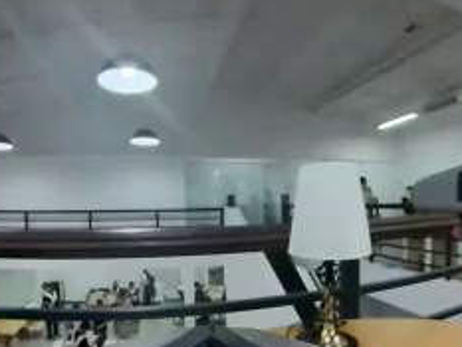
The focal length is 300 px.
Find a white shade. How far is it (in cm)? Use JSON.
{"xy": [330, 217], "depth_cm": 50.5}
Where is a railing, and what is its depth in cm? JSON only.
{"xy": [199, 215], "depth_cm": 576.2}
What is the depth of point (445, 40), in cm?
337.5
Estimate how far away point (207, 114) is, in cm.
551.8
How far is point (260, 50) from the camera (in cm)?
424.2
